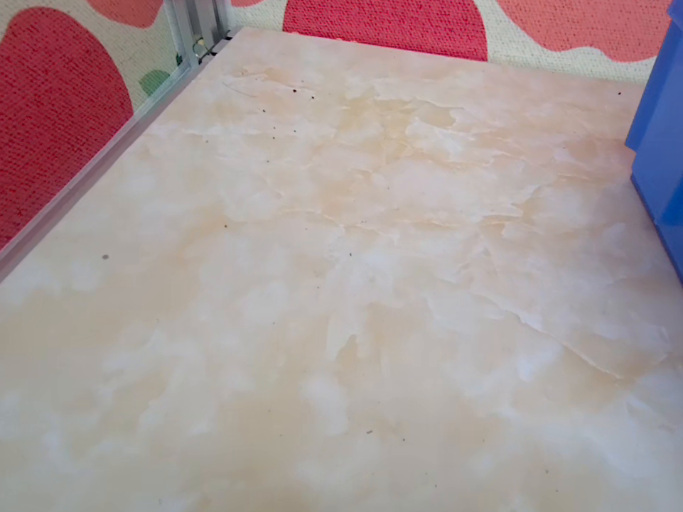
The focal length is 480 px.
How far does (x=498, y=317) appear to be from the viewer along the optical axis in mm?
207

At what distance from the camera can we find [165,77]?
44.9 cm

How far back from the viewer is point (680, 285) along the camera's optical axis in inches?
8.37

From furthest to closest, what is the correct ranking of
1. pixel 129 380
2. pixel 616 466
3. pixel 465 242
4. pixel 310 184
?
1. pixel 310 184
2. pixel 465 242
3. pixel 129 380
4. pixel 616 466

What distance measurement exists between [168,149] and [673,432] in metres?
0.29

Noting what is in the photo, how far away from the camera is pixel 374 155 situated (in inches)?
11.49

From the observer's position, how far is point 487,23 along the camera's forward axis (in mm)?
396

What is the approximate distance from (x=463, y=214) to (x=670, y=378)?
122 mm

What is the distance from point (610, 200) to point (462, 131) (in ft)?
0.33

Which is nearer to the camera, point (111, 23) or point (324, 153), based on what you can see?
point (324, 153)

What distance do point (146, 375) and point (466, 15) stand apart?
356 millimetres

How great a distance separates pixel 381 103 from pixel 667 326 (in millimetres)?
220

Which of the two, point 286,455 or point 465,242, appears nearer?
point 286,455

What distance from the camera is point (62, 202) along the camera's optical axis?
0.34m

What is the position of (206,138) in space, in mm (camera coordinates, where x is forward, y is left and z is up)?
(307, 79, 67)

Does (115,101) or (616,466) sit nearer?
(616,466)

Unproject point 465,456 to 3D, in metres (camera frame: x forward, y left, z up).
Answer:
(0.167, -0.045, -0.068)

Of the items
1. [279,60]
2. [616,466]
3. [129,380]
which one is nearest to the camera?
[616,466]

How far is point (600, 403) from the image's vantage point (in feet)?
0.58

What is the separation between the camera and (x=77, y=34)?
0.35 m

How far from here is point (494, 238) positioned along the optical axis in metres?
0.24

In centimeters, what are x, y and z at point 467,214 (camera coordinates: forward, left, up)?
(25.4, -6.9, 2.1)
